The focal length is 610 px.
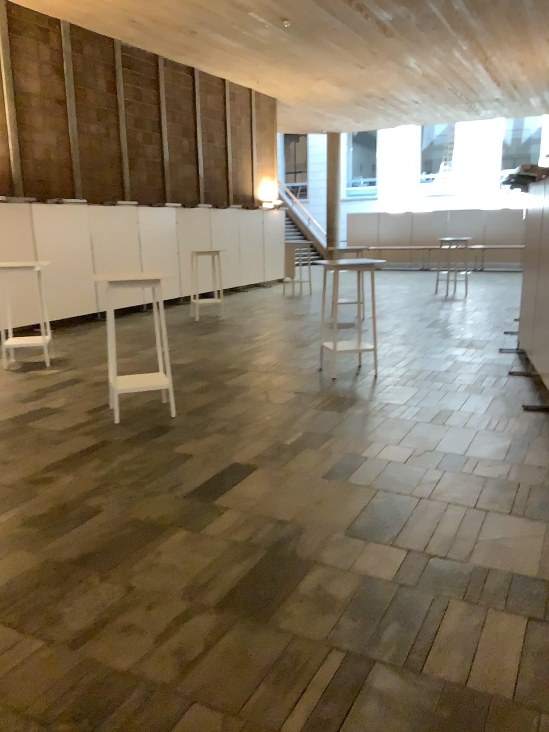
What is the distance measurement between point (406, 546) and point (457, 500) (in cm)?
65

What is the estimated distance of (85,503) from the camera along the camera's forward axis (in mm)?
3496

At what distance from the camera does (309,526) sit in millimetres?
3227

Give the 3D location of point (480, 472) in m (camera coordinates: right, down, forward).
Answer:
(1.32, 0.73, 3.91)

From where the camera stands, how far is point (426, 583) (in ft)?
8.85

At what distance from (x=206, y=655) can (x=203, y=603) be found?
1.04 ft

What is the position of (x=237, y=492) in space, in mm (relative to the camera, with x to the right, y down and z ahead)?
(-214, 797, 3639)

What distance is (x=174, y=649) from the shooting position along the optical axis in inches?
90.4

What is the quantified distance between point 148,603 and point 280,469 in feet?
5.07

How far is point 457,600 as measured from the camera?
8.44 ft

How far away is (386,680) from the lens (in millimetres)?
2123

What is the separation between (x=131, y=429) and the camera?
474cm

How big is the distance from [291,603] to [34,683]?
1014 mm

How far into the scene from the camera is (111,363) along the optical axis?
16.4 ft

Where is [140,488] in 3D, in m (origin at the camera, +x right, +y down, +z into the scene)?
(-0.80, 0.79, 3.68)

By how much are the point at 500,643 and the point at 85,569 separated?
1803 millimetres

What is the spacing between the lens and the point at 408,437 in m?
4.55
